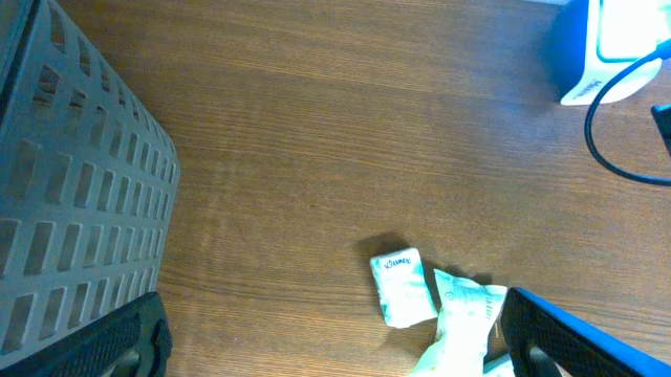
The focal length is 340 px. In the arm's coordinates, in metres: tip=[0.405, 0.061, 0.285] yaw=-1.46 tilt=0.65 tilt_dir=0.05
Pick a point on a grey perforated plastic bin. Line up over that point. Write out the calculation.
Grey perforated plastic bin: pixel (89, 162)
Going straight down, the gripper lands at: (324, 268)
Error right in the image ≈ -0.151 m
Error up in the image ≈ 0.071 m
Image right, in the arm's axes = (cos(yaw), sin(yaw)) = (cos(-1.46), sin(-1.46)) = (0.111, -0.994)
Image up, in the arm's axes = (-sin(yaw), cos(yaw)) = (0.994, 0.111)
Move = error right × image right + error up × image up = -0.151 × (0.111, -0.994) + 0.071 × (0.994, 0.111) = (0.054, 0.158) m
Target = tip + move = (0.405, 0.061) + (0.054, 0.158) = (0.459, 0.219) m
Distance to move = √(0.054² + 0.158²) = 0.167 m
Lined up to begin with (within 0.02 m)? 0.167 ≥ 0.02, so no
